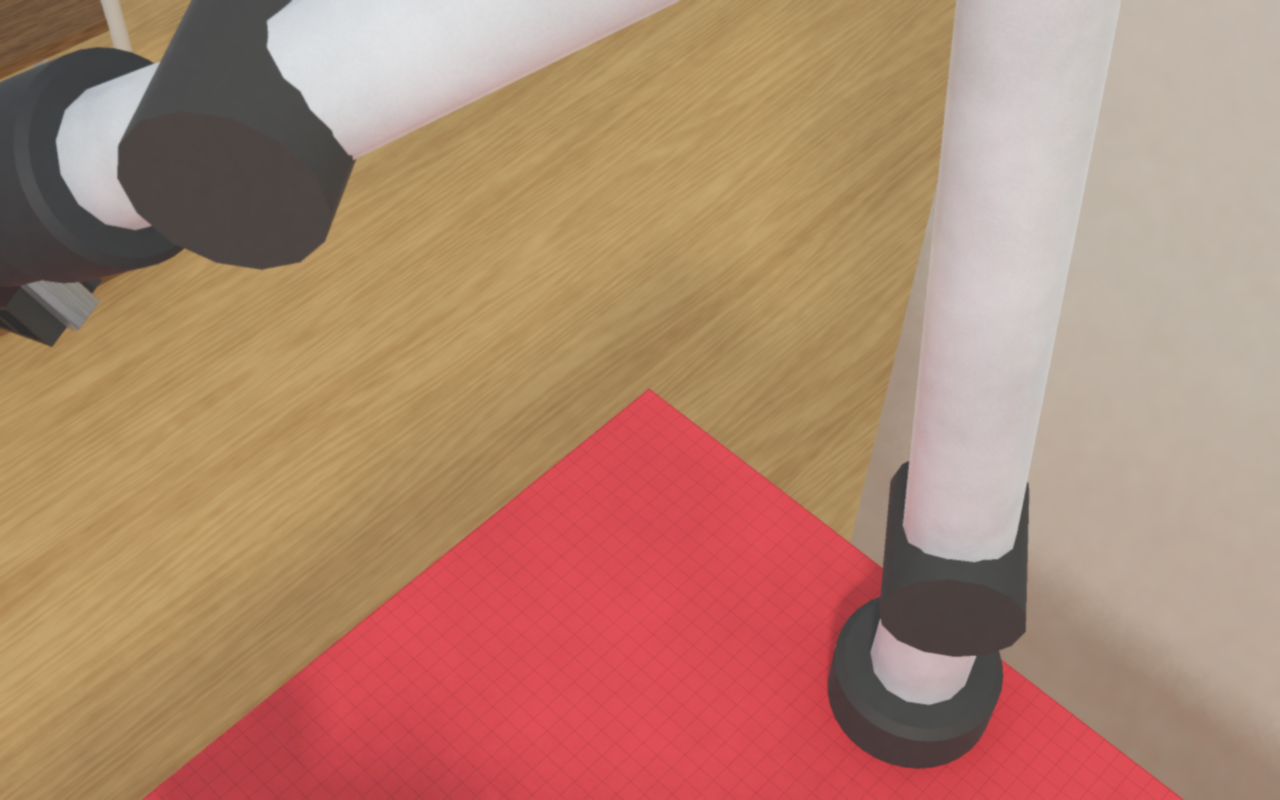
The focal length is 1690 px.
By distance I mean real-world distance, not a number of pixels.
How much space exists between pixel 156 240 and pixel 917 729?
0.391m

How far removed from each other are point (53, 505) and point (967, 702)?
47.82 inches

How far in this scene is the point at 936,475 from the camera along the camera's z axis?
1.997 ft

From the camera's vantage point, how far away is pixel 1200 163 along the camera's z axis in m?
0.895

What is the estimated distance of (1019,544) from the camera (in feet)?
2.166

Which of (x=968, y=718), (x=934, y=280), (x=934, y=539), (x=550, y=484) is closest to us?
(x=934, y=280)

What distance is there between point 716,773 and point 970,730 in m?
0.113

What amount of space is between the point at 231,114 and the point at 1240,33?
583 mm

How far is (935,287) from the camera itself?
544 millimetres

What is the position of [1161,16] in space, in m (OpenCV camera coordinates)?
(0.265, -0.195, 0.858)

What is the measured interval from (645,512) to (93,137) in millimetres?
410

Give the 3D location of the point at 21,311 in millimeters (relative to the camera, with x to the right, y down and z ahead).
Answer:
(-218, -31, 594)

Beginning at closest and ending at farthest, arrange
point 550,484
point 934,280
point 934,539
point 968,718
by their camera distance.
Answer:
point 934,280 → point 934,539 → point 968,718 → point 550,484

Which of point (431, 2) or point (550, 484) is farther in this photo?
point (550, 484)

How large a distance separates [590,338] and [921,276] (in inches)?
30.76

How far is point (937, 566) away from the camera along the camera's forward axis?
0.643 m

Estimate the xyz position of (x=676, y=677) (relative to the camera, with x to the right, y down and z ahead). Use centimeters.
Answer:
(1.7, 12.8, 77.7)

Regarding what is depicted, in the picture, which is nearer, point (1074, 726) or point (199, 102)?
point (199, 102)

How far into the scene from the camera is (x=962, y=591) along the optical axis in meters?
0.642

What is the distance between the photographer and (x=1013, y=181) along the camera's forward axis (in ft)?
1.598

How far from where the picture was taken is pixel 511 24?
1.377ft

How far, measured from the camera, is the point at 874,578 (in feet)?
2.667

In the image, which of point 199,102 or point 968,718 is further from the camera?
point 968,718
